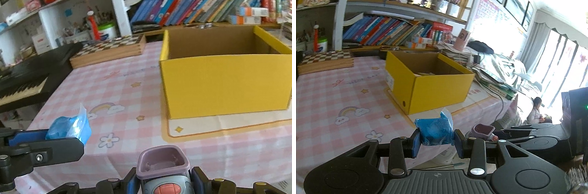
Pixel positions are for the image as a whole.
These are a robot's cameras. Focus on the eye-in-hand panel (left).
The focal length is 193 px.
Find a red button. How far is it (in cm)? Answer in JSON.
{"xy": [166, 188], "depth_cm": 10.8}
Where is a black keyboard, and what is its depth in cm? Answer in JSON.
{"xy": [8, 86], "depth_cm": 65.8}
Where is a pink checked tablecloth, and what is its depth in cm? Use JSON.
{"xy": [119, 94], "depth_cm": 45.7}
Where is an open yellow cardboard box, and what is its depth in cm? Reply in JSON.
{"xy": [227, 81], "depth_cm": 29.5}
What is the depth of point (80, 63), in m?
0.658
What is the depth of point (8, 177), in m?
0.075
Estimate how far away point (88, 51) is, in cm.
66.3
